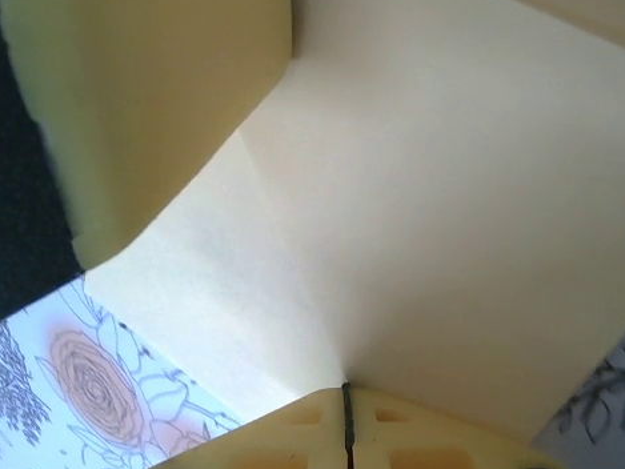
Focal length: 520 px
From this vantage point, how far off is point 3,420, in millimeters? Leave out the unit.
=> 198
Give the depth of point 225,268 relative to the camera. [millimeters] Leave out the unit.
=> 98
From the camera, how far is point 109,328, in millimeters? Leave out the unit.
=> 131
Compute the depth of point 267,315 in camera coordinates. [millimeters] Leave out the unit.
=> 97
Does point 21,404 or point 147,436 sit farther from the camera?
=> point 21,404
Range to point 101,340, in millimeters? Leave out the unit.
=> 135
